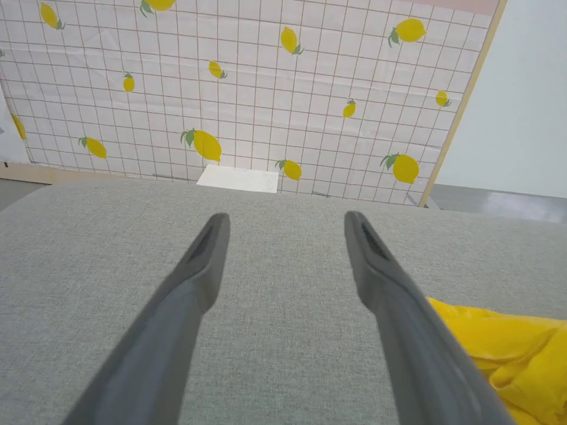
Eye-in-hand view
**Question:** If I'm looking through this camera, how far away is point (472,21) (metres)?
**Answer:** 0.666

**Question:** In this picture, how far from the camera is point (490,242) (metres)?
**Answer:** 0.340

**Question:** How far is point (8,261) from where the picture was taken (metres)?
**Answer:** 0.255

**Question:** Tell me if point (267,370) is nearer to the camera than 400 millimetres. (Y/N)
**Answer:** Y

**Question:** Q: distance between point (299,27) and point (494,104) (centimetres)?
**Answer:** 69.4

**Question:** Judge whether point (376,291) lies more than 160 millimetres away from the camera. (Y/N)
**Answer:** N

